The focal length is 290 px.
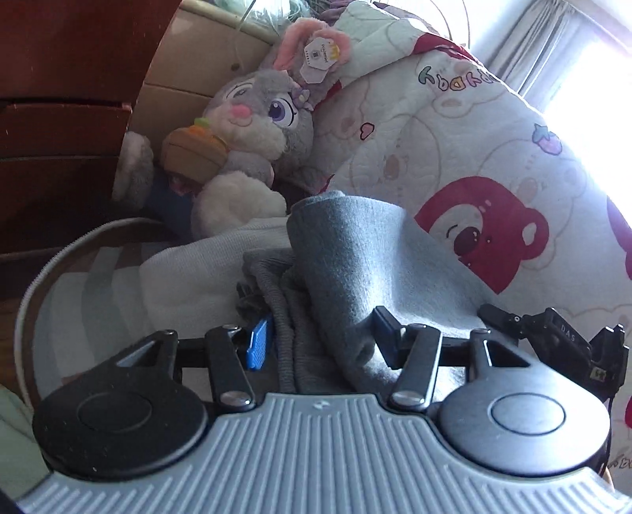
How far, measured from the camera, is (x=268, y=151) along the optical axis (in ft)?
1.51

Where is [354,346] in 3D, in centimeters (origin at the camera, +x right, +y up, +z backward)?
(1.5, -4.1, -12.4)

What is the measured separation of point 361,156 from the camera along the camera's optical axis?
0.47 metres

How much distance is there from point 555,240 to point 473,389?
1.483ft

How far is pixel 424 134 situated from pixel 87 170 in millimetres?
482

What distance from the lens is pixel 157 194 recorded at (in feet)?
1.39

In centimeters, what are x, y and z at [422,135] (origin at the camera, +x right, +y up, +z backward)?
(17.3, 19.7, -44.7)

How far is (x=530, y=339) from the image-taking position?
191 millimetres

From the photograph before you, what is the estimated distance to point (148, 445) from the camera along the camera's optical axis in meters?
0.04

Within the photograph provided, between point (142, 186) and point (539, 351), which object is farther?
point (142, 186)

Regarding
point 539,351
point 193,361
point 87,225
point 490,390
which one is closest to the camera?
point 490,390

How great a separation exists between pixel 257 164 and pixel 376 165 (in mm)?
193

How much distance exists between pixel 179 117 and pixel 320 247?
49.1 cm

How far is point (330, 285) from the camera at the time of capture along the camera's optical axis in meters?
0.14

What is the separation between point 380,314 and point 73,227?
0.34 m

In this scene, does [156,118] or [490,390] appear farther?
[156,118]

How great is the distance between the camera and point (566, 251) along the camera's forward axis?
0.35 metres

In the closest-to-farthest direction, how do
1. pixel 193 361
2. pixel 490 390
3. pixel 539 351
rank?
pixel 490 390
pixel 193 361
pixel 539 351

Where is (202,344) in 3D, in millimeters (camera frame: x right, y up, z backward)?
(-40, -31, -91)

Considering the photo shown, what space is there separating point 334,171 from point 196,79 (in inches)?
12.30

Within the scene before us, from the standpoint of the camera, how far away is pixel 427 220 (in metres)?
0.46

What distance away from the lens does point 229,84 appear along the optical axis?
1.511 ft

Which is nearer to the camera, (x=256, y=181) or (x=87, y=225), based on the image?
(x=87, y=225)
